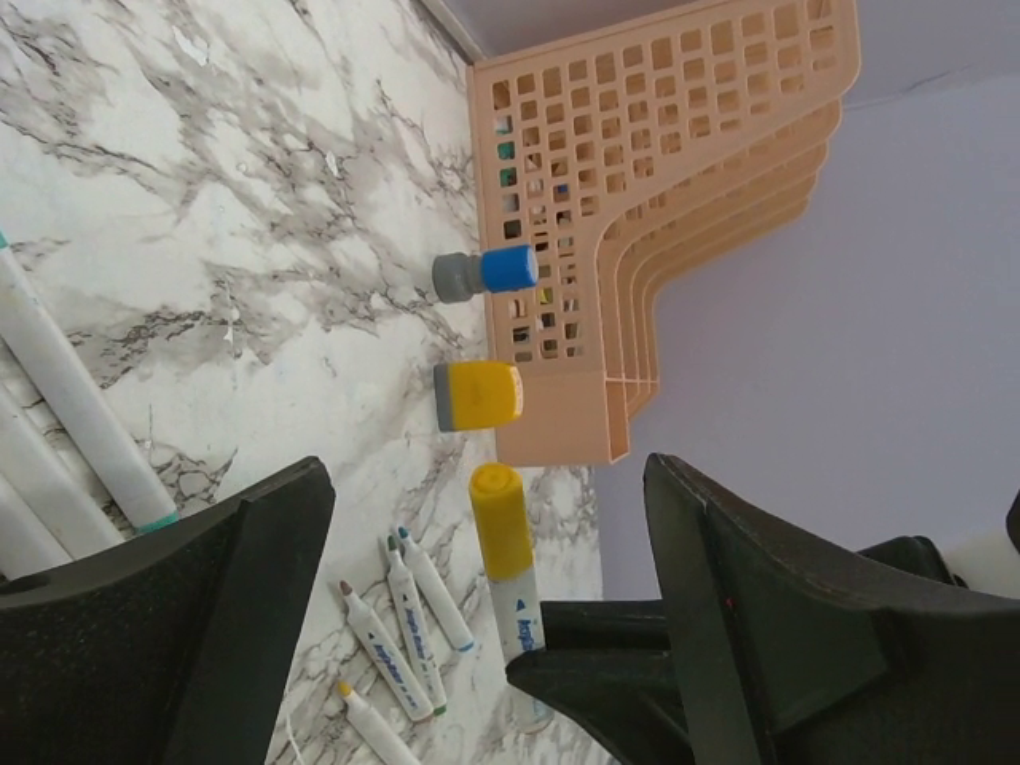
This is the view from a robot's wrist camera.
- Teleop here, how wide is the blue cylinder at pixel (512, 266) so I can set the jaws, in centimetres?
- Roughly 3.4 cm.
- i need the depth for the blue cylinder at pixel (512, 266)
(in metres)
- About 0.390 m from the camera.
